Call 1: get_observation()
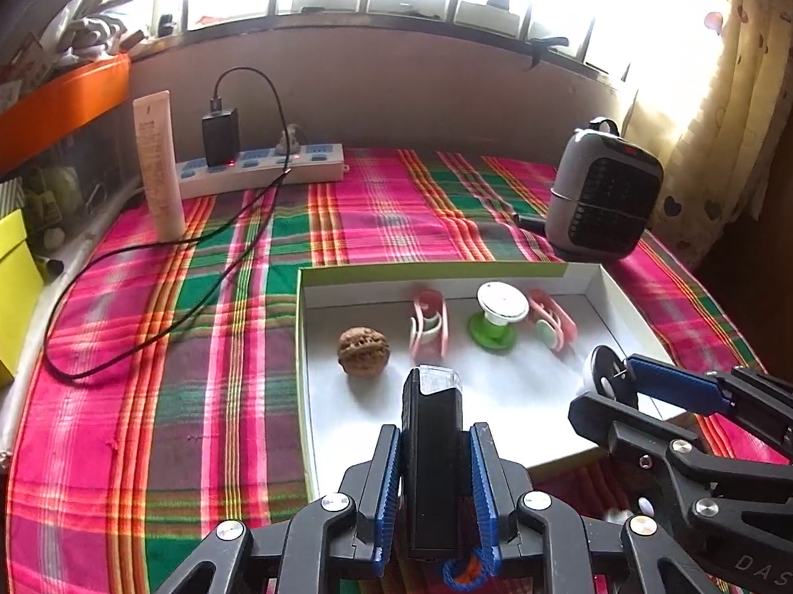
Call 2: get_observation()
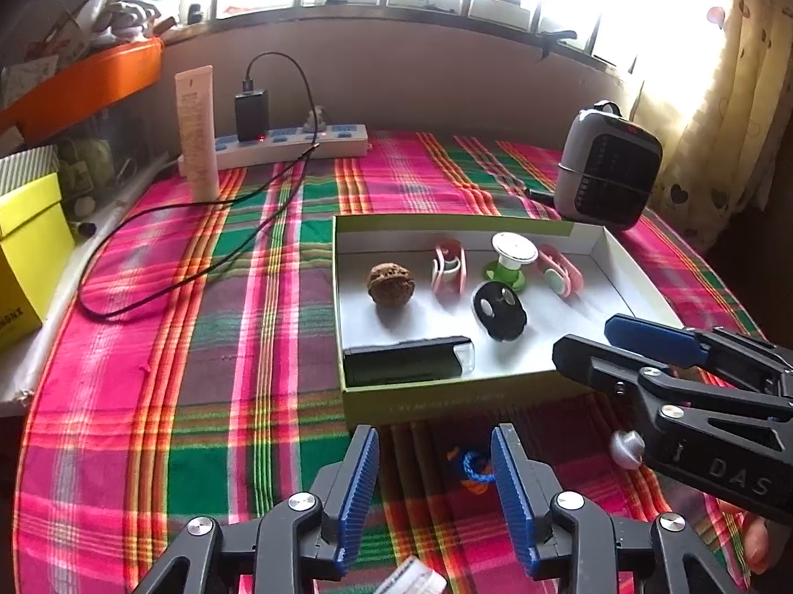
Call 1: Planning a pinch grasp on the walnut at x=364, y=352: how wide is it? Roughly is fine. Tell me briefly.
Edge to edge, the walnut at x=364, y=352 spans 3 cm.
